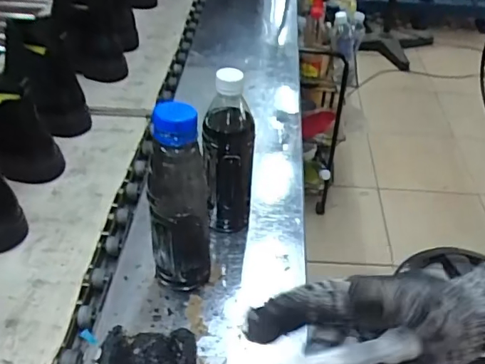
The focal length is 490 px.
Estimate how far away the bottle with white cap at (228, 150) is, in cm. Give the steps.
Opposite edges: (228, 67), (228, 233)
Physical size ≈ 20.4 cm
Size in pixels = 233 − 67 = 166 px
Depth = focal length × physical size / size in pixels = 490 × 20.4 / 166 = 60.2 cm
